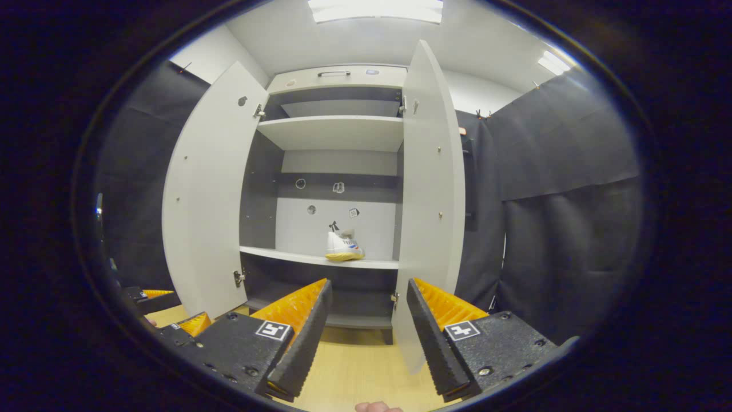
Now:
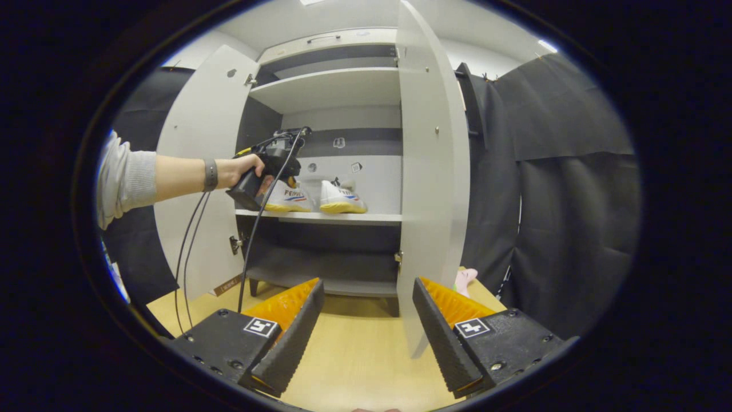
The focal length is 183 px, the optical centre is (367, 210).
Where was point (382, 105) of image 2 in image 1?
[382, 152]
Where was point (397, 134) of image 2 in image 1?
[395, 182]
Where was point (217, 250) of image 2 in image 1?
[221, 282]
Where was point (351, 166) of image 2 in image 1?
[349, 211]
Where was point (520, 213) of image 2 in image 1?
[504, 249]
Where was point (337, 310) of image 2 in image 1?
[336, 339]
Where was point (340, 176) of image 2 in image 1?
[338, 220]
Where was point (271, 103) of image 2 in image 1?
[277, 139]
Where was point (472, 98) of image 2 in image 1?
[464, 139]
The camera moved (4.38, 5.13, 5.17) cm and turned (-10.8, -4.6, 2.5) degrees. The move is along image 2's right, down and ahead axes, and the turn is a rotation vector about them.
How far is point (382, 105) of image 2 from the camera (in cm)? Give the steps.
In image 1: (382, 152)
Lens distortion: too large to triangulate
Depth ≈ 61.2 cm
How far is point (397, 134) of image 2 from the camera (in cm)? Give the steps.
In image 1: (395, 182)
Lens distortion: too large to triangulate
Depth ≈ 62.3 cm
